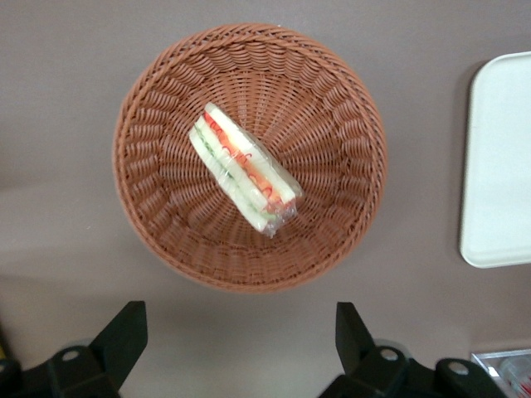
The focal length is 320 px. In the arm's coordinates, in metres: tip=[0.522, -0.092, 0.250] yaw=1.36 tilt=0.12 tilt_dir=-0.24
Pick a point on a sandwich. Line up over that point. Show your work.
Sandwich: at (246, 178)
Where the gripper would land: (253, 223)
Error right in the image ≈ -0.007 m
Error up in the image ≈ 0.036 m
Image right, in the arm's axes = (cos(yaw), sin(yaw)) = (cos(1.36), sin(1.36)) = (0.209, 0.978)
Image up, in the arm's axes = (-sin(yaw), cos(yaw)) = (-0.978, 0.209)
Move = error right × image right + error up × image up = -0.007 × (0.209, 0.978) + 0.036 × (-0.978, 0.209) = (-0.037, 0.001) m
Target = tip + move = (0.522, -0.092) + (-0.037, 0.001) = (0.485, -0.091) m
Distance to move = √((-0.037)² + 0.001²) = 0.037 m
Lined up to begin with (within 0.02 m)? 0.037 ≥ 0.02, so no
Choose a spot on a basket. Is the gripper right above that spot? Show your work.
Basket: at (158, 99)
Where the gripper would land: (253, 223)
Error right in the image ≈ -0.100 m
Error up in the image ≈ 0.108 m
Image right, in the arm's axes = (cos(yaw), sin(yaw)) = (cos(1.36), sin(1.36)) = (0.209, 0.978)
Image up, in the arm's axes = (-sin(yaw), cos(yaw)) = (-0.978, 0.209)
Move = error right × image right + error up × image up = -0.100 × (0.209, 0.978) + 0.108 × (-0.978, 0.209) = (-0.127, -0.075) m
Target = tip + move = (0.522, -0.092) + (-0.127, -0.075) = (0.395, -0.167) m
Distance to move = √((-0.127)² + (-0.075)²) = 0.147 m
Lined up (within 0.02 m)? 0.147 ≥ 0.02, so no
